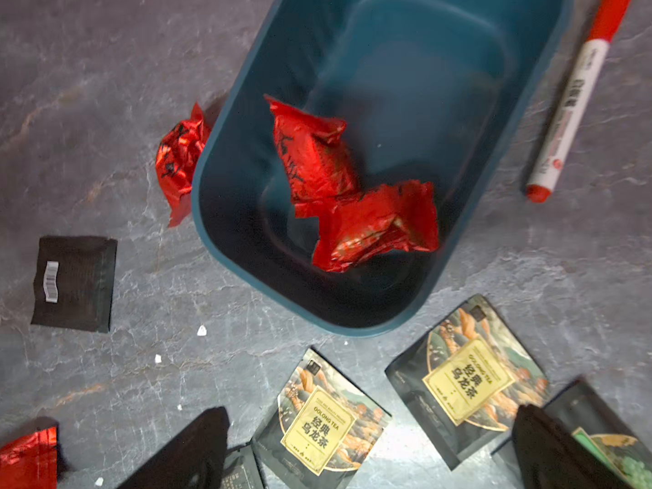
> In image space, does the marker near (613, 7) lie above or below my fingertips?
above
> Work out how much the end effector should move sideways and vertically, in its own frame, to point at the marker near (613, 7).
right 164 mm / up 132 mm
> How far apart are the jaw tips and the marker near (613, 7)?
roughly 284 mm
